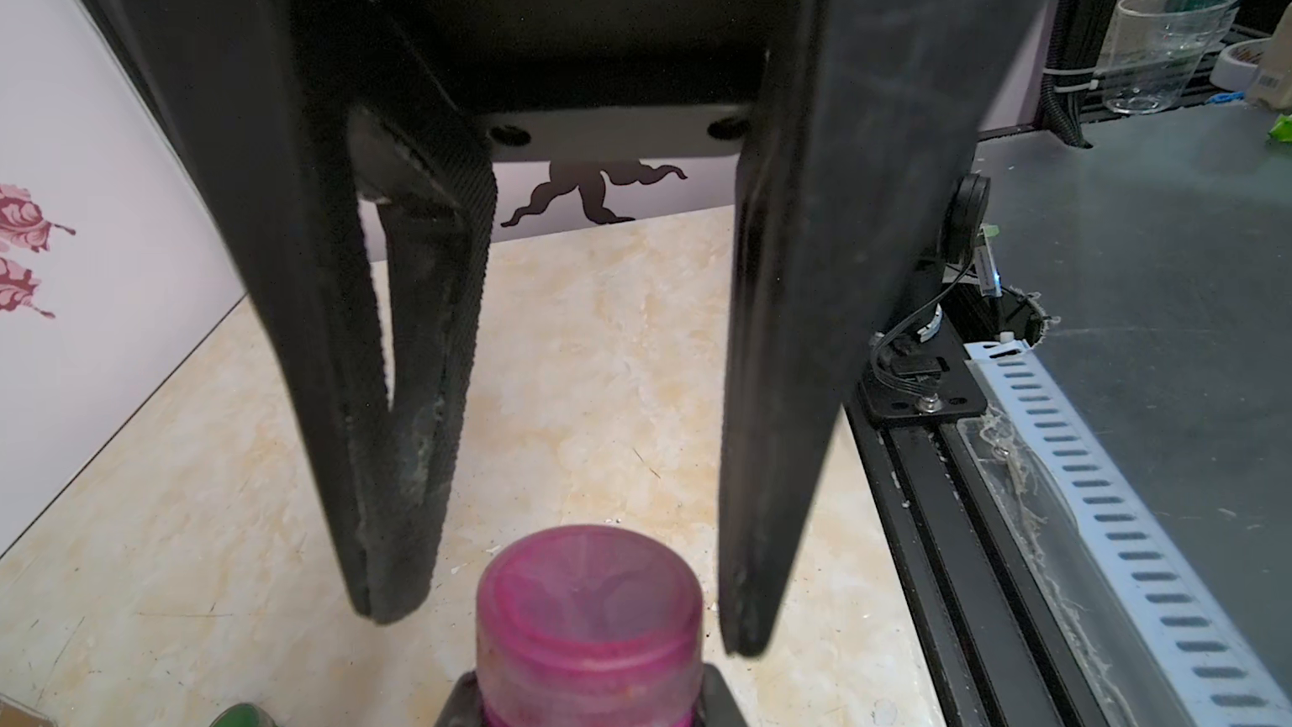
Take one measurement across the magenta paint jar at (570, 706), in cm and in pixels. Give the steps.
True span ~ 2.9 cm
Edge pixels: (483, 706), (692, 706)
Apparent span = 692 - 483 = 209 px
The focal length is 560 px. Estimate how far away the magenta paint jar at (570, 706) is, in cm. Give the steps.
Distance = focal length * true span / apparent span = 560 * 2.9 / 209 = 7.8 cm
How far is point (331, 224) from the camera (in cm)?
6.4
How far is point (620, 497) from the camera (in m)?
0.391
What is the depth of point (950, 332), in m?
0.422
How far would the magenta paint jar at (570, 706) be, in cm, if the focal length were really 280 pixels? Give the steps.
Distance = focal length * true span / apparent span = 280 * 2.9 / 209 = 3.9 cm
